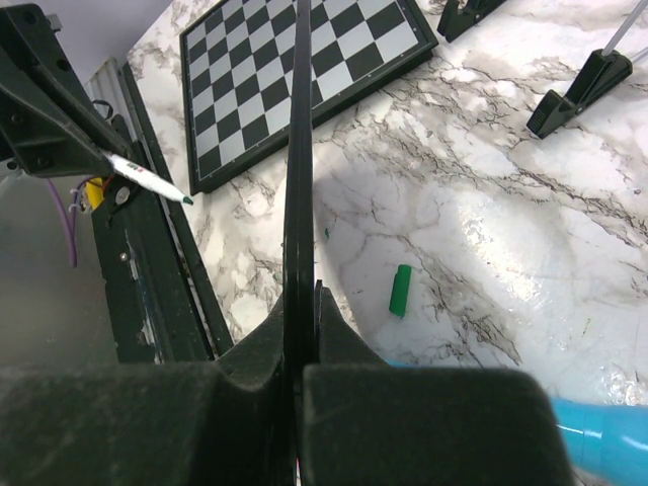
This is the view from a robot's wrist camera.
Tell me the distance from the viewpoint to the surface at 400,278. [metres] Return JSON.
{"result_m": 0.326}
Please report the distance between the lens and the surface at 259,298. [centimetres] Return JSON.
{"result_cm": 40.1}
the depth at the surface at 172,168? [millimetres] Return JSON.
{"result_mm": 551}
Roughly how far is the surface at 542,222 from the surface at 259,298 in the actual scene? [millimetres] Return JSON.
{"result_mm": 262}
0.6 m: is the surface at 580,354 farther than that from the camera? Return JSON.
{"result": false}
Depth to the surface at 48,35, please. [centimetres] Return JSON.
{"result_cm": 26.1}
